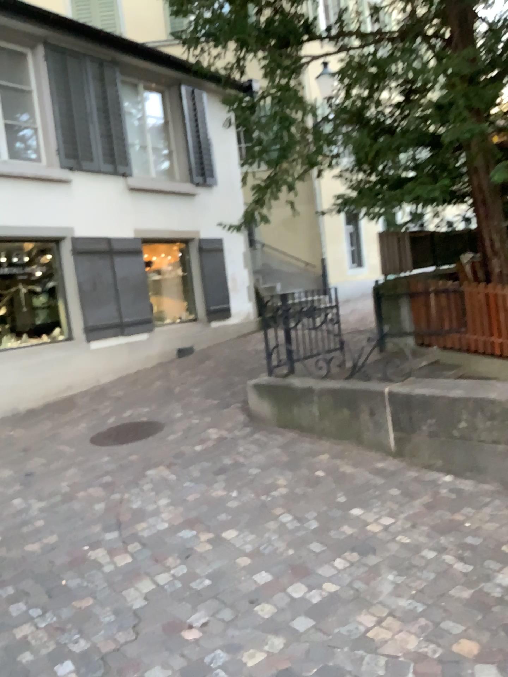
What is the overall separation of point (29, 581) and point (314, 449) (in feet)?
7.71

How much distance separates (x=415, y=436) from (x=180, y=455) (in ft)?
6.21

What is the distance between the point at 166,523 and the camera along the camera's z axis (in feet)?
11.5

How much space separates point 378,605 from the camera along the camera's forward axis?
8.28ft

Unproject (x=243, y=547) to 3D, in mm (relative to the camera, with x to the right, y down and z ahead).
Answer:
(-52, 1190, 3137)

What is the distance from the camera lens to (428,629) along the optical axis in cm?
235

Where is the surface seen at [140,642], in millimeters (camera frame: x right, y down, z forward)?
(-476, 1318, 2412)

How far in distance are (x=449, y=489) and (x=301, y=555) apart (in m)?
1.24

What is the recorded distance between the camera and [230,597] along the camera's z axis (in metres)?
2.67

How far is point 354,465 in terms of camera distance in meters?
4.19

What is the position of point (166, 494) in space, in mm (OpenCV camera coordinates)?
(-595, 1130, 3941)

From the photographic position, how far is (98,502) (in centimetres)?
392

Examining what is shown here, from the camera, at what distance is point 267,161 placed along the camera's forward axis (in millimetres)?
4234

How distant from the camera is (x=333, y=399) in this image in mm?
4852

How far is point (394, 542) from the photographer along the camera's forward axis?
3.06 metres

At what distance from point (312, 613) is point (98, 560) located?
1269 mm
